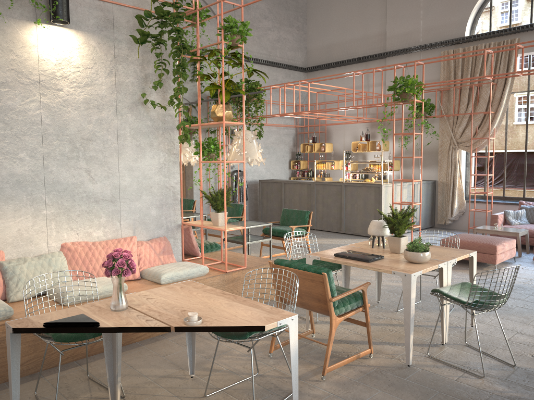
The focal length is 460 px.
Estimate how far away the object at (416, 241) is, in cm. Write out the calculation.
Edge pixels: (407, 242), (428, 243)
Actual size ≈ 23.4 cm
Apparent size = sqrt((428 - 407)^2 + (243 - 242)^2) = 21 px
Distance from the camera = focal length * actual size / apparent size = 460 * 23.4 / 21 = 512.6 cm
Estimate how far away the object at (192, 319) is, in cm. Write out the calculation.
Edge pixels: (183, 319), (202, 319)
Actual size ≈ 11.4 cm
Apparent size = 202 - 183 = 19 px
Distance from the camera = focal length * actual size / apparent size = 460 * 11.4 / 19 = 276.0 cm
